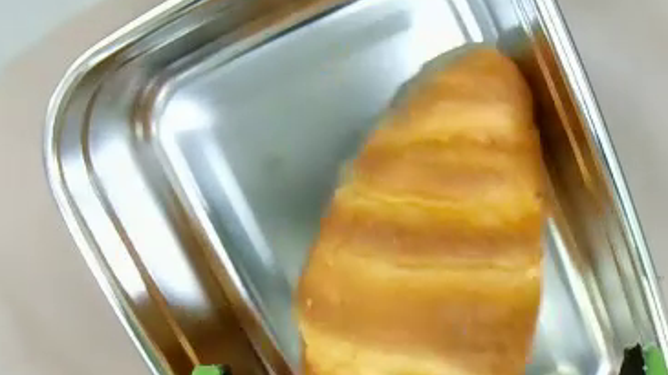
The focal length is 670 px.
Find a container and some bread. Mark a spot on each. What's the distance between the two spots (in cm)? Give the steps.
Container: at (123, 116), depth ≈ 18.1 cm
Bread: at (425, 280), depth ≈ 16.6 cm
Gap in the image plane ≈ 9.6 cm
Depth gap = 18.1 - 16.6 = 1.5 cm
Distance = sqrt(gap in the image plane^2 + depth gap^2) = sqrt(9.6^2 + 1.5^2) = 9.7 cm
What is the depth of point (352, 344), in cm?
16.9
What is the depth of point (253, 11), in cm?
17.4
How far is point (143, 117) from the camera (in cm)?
19.1
